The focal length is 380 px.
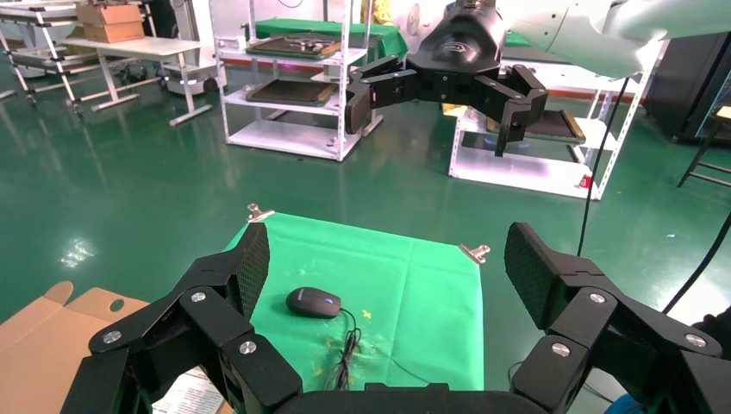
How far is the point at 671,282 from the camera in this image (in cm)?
173.3

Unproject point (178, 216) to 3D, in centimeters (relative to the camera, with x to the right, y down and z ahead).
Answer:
(-106.6, 2.6, 211.4)

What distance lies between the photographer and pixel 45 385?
1.835 feet

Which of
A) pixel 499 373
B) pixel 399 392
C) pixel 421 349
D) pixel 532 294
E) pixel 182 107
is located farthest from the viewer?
pixel 182 107

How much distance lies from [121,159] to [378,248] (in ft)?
8.38

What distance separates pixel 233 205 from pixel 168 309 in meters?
2.25

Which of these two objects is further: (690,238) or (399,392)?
(690,238)

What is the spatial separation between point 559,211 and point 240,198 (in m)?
1.97

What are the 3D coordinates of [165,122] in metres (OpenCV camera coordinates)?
(-1.742, -0.775, 3.227)

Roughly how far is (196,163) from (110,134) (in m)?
0.96

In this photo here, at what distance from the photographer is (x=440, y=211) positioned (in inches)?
88.35

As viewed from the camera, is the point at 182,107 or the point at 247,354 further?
the point at 182,107

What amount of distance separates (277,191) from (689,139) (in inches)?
131.46

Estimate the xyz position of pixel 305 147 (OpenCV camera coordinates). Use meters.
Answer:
(-0.463, -0.484, 2.860)

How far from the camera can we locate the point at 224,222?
82.09 inches

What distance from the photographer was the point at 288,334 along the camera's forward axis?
2.134 feet

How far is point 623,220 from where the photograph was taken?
215.2 centimetres

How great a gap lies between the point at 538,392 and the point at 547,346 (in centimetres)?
1.5

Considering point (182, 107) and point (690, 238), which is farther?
point (182, 107)

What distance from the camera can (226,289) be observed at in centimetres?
11.4

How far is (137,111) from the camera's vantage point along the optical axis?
133.55 inches

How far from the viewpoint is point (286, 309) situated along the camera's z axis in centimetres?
69.5

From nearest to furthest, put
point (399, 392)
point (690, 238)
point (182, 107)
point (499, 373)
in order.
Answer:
point (399, 392)
point (499, 373)
point (690, 238)
point (182, 107)
